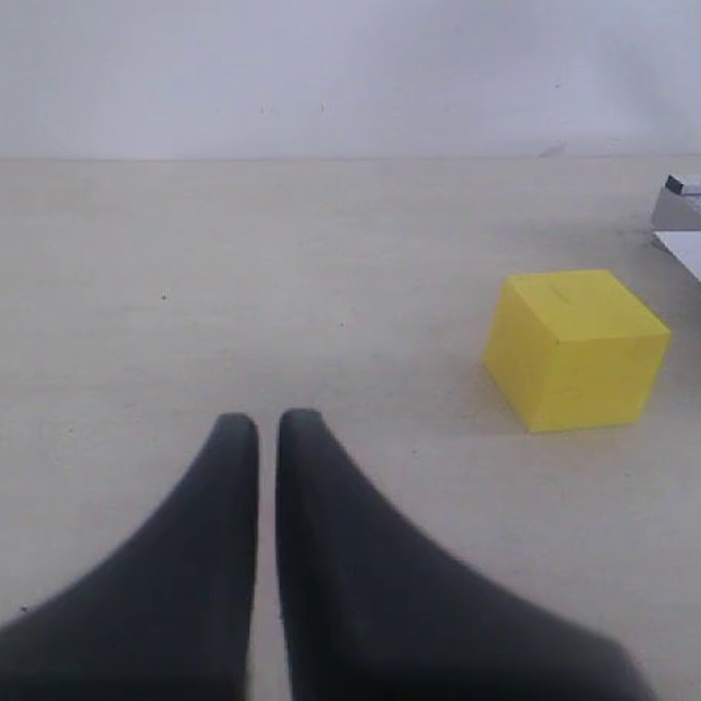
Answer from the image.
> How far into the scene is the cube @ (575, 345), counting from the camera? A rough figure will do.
14 in
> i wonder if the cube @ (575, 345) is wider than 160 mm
no
